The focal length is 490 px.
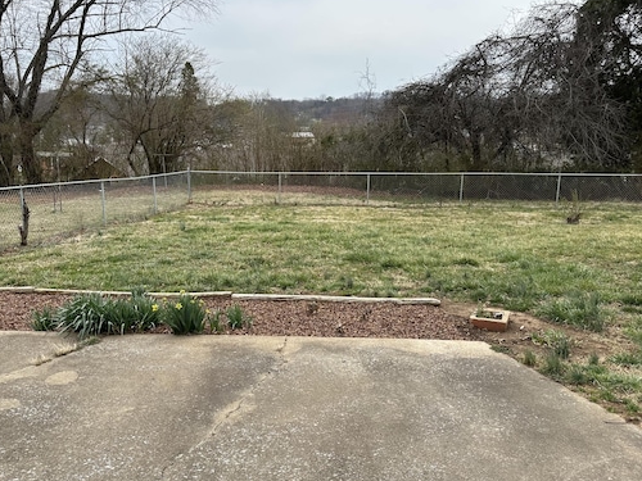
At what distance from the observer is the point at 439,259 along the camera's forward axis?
24.2 ft

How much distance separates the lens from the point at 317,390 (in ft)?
10.3

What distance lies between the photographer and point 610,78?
58.9 ft

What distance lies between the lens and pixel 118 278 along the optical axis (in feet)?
20.3

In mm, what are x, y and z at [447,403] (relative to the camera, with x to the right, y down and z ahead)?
(784, 1012, 3015)

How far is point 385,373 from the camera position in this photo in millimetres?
3431

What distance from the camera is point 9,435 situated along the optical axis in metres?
2.57

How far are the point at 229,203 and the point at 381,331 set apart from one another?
12700 mm

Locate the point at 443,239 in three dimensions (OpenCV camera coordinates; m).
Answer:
(2.33, -0.02, 9.31)

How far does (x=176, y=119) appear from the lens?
2375 centimetres

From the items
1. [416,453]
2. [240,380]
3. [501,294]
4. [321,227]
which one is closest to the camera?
[416,453]

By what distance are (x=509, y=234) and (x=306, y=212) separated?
5.97 metres

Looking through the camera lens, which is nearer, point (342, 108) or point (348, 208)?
point (348, 208)

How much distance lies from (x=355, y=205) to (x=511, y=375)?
12693mm

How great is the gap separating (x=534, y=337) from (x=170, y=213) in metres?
11.4

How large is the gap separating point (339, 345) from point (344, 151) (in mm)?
18765

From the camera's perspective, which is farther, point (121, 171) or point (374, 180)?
point (121, 171)

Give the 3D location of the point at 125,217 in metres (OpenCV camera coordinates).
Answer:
(-4.97, -0.58, 12.29)

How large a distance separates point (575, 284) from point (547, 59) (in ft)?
47.2

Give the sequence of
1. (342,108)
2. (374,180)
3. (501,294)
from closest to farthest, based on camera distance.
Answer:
(501,294), (374,180), (342,108)

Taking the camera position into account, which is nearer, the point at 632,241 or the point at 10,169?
the point at 632,241

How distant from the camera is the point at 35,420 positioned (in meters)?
2.72

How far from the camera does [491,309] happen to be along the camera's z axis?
494cm
